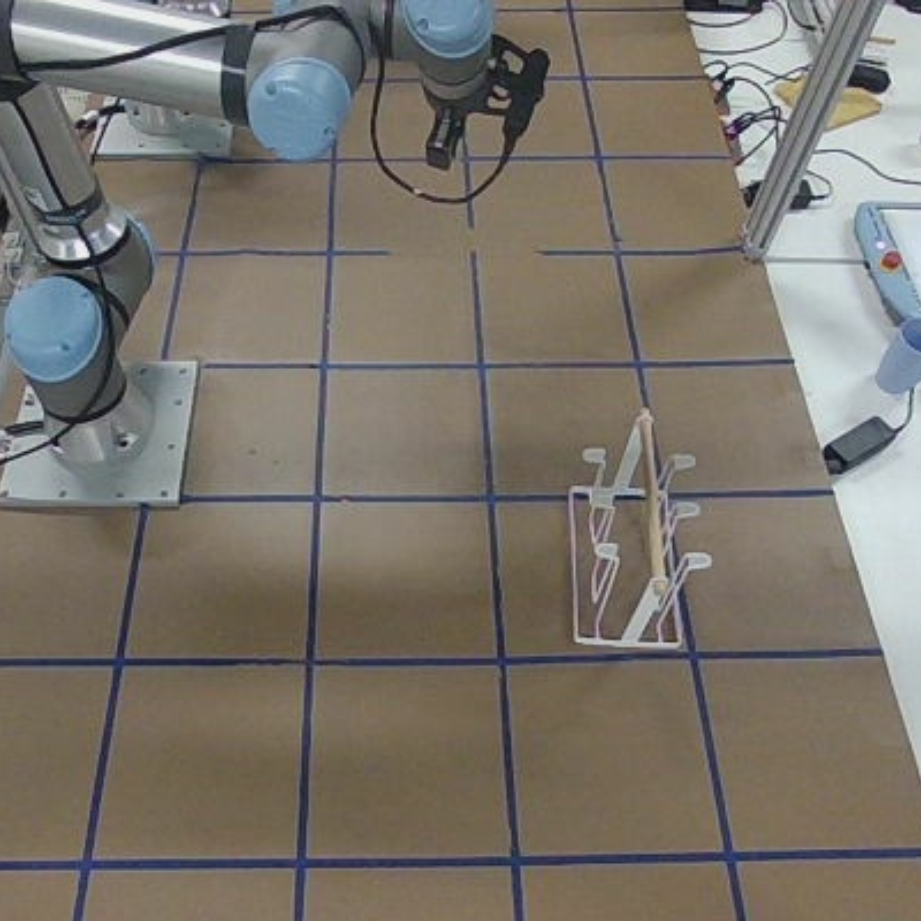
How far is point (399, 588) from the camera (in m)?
1.113
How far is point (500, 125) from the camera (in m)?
0.892
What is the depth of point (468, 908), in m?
0.921
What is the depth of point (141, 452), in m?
1.203
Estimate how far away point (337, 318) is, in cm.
134.7
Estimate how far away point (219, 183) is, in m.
1.509
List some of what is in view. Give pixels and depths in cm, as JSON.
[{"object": "aluminium frame post", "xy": [834, 70], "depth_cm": 113.0}, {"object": "white wire cup rack", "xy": [627, 572], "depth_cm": 111.7}, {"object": "blue cup on desk", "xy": [915, 351], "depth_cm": 129.7}, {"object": "black power adapter", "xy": [859, 443], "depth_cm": 128.8}]
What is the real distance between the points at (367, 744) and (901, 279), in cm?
120.4
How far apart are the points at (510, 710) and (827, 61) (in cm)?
95.5
